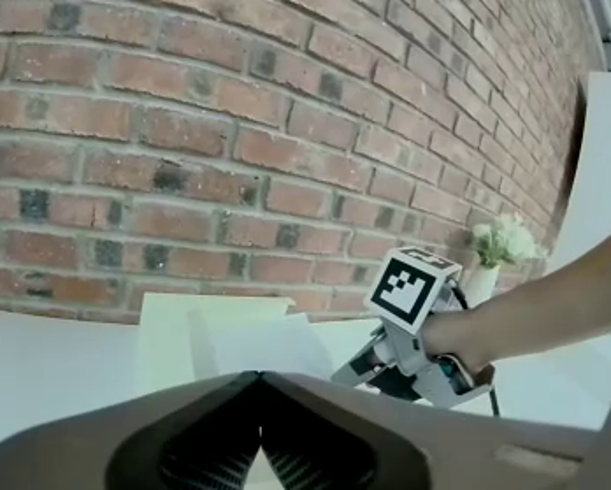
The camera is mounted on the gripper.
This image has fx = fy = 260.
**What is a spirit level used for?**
A spirit level is used to check whether a surface is perfectly horizontal or vertical.

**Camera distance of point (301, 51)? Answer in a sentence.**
In camera coordinates, point (301, 51) has a depth of 325 mm.

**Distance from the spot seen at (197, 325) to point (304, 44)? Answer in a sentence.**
The estimated distance from the spot seen at (197, 325) to point (304, 44) is 428 mm.

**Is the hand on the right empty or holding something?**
Holding something

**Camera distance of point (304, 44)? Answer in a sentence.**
In this image, the depth of point (304, 44) is roughly 323 mm.

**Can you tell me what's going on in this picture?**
A person's hand is holding a gripper device with a black-and-white marker cube over a white surface with pale sheets on it, in front of a brick wall.

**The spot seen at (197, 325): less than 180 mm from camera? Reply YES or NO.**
NO

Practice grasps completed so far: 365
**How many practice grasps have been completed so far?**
365 practice grasps have been completed so far.

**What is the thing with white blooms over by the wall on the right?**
It is a small bunch of white flowers in a pale vase.

